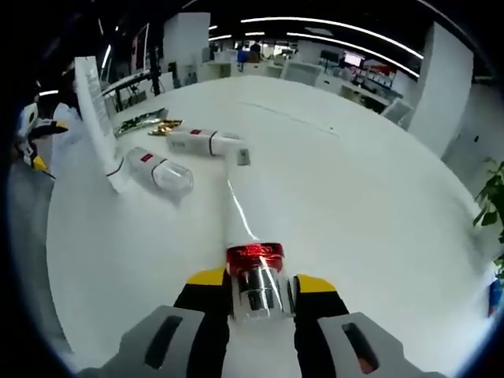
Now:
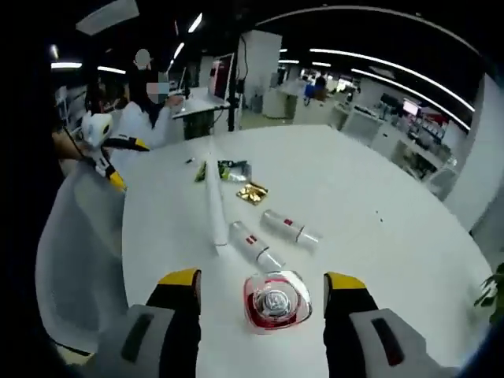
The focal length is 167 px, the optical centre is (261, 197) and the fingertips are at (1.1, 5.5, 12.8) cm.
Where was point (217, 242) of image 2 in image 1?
[107, 170]
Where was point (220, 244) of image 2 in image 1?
[111, 172]
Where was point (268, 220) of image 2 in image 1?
[173, 138]
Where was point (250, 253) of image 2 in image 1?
[149, 178]
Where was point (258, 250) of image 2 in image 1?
[153, 166]
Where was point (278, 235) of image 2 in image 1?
[190, 154]
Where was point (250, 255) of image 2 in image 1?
[150, 180]
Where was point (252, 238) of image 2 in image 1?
[148, 156]
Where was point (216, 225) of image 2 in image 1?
[101, 151]
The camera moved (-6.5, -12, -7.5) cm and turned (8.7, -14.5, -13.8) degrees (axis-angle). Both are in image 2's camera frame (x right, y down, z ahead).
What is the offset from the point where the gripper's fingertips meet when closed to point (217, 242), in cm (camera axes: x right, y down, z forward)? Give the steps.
Match in image 1: (107, 170)
Lens distortion: too large to triangulate
Depth: about 25.7 cm
Right of the camera: about -7.1 cm
Down from the camera: about 7.3 cm
Offset = (right, down, depth) - fingertips = (-7.1, 7.3, 25.7) - (1.1, 5.5, 12.8) = (-8.2, 1.8, 12.9) cm
Is that point where the fingertips would close? no
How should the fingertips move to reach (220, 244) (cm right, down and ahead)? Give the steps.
Match in image 1: (111, 172)
Lens distortion: too large to triangulate
Depth: about 26.0 cm
Right of the camera: about -6.7 cm
Down from the camera: about 7.7 cm
Offset = (right, down, depth) - fingertips = (-6.7, 7.7, 26.0) - (1.1, 5.5, 12.8) = (-7.8, 2.2, 13.2) cm
Is that point where the fingertips would close? no
